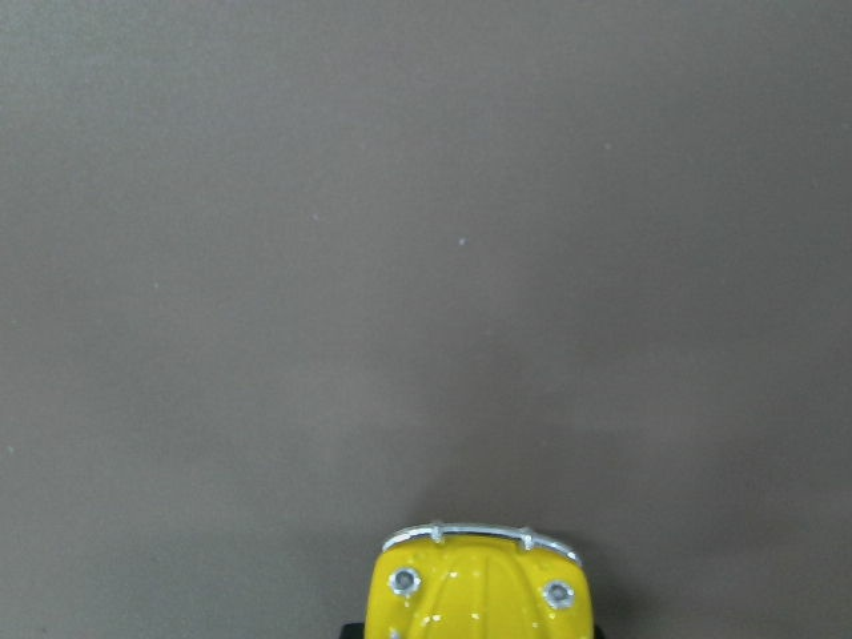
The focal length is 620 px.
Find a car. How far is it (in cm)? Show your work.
Pixel: (447, 579)
Endpoints: (372, 580), (586, 580)
Size in the image = 586 - 372 = 214 px
Real size ~ 4.5 cm
Depth = focal length * real size / size in the image = 620 * 4.5 / 214 = 13.0 cm
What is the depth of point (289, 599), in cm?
16.3
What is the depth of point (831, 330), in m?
0.142
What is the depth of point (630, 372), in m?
0.147
